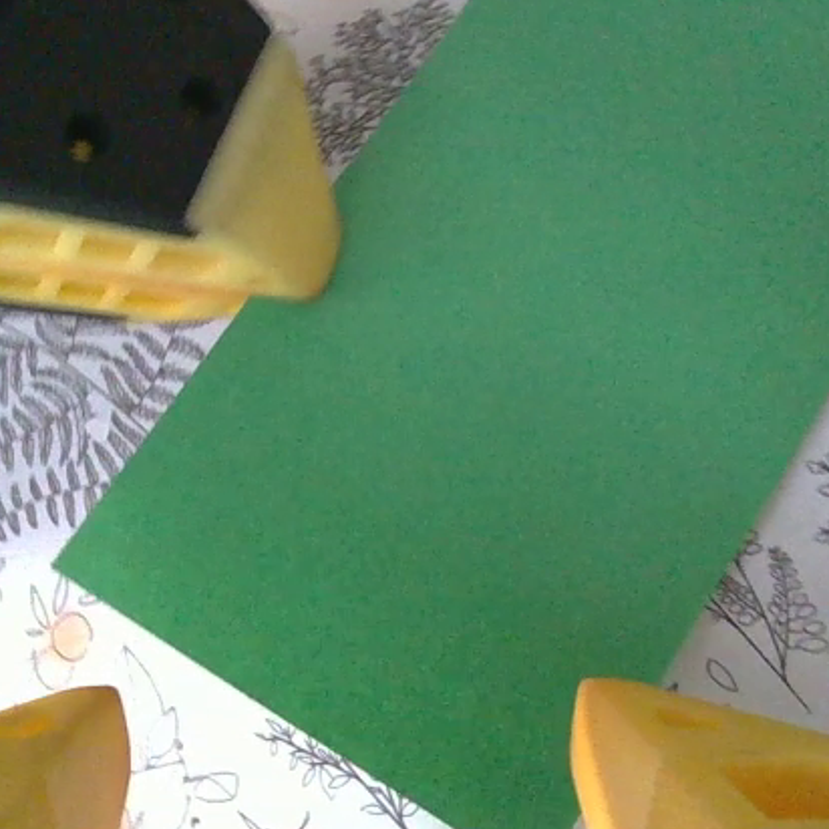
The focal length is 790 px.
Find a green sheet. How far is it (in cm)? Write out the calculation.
Position in the image: (453, 489)
Opposite edges: (361, 157), (799, 439)
Apparent size = √((799 - 361)² + (439 - 157)²) = 521 px
Actual size ≈ 10.3 cm
Distance = focal length · actual size / apparent size = 790 · 10.3 / 521 = 15.6 cm
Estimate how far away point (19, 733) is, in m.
0.079
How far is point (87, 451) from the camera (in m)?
0.189
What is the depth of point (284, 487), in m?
0.149
